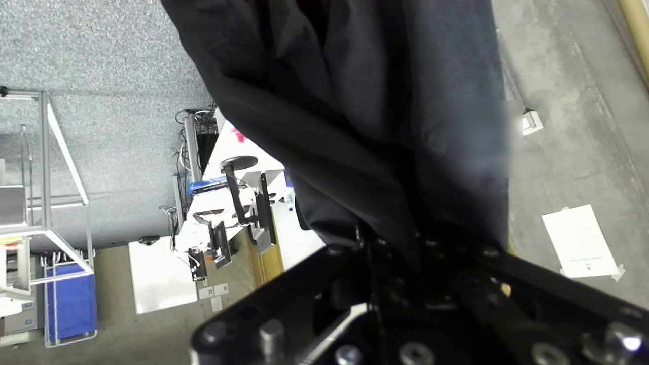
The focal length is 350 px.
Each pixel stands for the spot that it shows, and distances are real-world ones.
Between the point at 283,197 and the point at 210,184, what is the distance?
890 millimetres

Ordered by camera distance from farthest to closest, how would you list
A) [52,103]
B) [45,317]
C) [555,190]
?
[45,317] → [52,103] → [555,190]

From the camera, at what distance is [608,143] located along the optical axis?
1415 mm

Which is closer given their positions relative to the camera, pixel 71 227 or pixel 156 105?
pixel 156 105

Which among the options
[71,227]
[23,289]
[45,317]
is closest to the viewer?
[23,289]

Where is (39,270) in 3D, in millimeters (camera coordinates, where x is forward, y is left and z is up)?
(5990, 4821, -1527)

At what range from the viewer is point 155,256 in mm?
6916

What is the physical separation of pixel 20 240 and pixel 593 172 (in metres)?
4.476

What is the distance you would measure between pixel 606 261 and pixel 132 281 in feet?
23.820

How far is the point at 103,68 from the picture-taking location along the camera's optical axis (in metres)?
2.128

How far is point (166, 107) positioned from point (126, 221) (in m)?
3.773

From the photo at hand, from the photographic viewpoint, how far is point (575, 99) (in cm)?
150.3

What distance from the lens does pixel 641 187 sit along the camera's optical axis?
134.1 centimetres

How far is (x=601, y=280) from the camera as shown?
58.23 inches

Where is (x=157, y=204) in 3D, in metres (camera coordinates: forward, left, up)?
(5.126, 2.383, -0.326)

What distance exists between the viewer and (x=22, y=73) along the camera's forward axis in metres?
2.017

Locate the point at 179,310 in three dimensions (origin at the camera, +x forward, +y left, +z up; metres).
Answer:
(6.813, 2.749, -2.525)

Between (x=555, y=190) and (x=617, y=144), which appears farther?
(x=555, y=190)

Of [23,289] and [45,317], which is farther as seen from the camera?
[45,317]

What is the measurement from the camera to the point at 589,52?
1521mm

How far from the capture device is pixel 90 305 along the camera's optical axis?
244.08 inches

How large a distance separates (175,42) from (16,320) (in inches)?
251.25

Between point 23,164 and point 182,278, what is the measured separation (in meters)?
4.647
